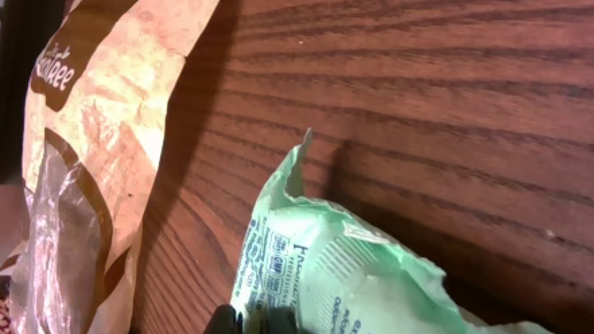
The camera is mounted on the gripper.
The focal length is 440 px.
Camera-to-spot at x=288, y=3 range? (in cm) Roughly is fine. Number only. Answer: 13
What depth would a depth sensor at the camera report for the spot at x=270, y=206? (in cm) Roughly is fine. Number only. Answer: 9
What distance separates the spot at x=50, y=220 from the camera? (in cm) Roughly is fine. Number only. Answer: 16
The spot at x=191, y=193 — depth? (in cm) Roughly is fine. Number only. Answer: 17
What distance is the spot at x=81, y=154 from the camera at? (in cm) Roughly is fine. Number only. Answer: 16
